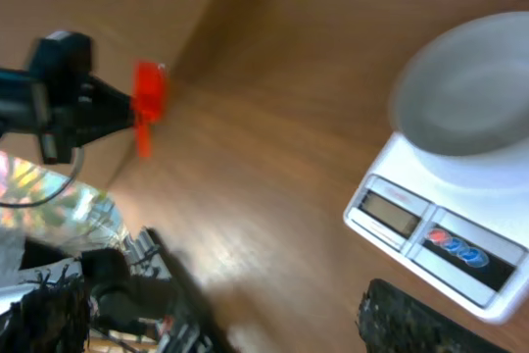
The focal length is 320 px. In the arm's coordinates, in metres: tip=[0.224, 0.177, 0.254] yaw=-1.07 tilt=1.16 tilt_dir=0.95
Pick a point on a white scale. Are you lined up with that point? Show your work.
White scale: at (450, 211)
Spot straight below the gripper: (457, 341)
Offset right in the image: about 0.031 m (measured parallel to the ground, though from here the point appears left of the landing spot)
Offset up in the image: about 0.098 m
Image right, in the arm's axes = (cos(yaw), sin(yaw)) = (cos(-1.07), sin(-1.07)) = (0.480, -0.877)
Image up, in the arm's axes = (-sin(yaw), cos(yaw)) = (0.877, 0.480)
Move = offset right * image right + offset up * image up = 0.031 * (0.480, -0.877) + 0.098 * (0.877, 0.480) = (0.101, 0.020) m
New position = tip + move = (0.224, 0.177) + (0.101, 0.020) = (0.325, 0.197) m
Distance to move = sqrt(0.101^2 + 0.020^2) = 0.103 m
Lined up (within 0.02 m)? 0.103 >= 0.02, so no
